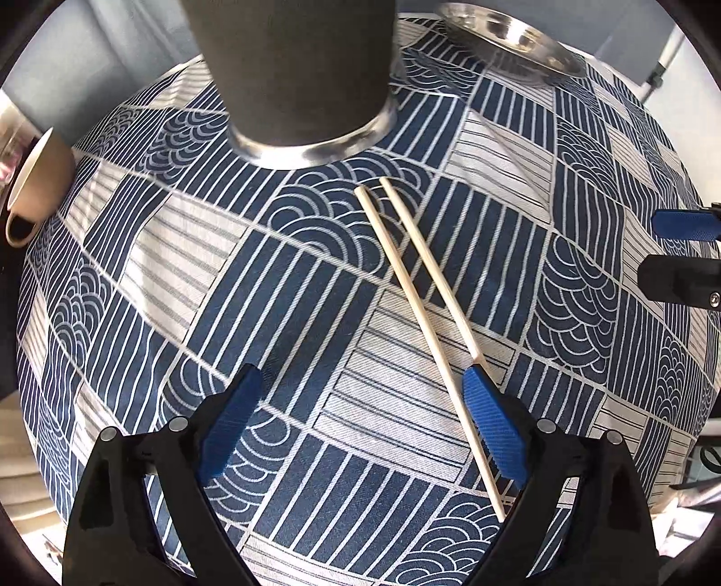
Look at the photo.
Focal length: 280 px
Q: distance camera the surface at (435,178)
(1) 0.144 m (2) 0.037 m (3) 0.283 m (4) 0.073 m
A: 1
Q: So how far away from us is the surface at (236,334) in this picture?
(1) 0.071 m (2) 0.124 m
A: 2
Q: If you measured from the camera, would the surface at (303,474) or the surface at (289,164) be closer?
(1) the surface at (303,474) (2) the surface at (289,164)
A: 1
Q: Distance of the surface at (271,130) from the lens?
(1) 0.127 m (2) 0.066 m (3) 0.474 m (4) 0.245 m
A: 1
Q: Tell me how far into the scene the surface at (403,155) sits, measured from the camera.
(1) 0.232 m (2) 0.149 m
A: 2
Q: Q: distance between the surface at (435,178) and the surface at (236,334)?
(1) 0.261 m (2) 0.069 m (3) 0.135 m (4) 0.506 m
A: 3
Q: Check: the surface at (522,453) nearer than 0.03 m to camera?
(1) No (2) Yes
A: 1
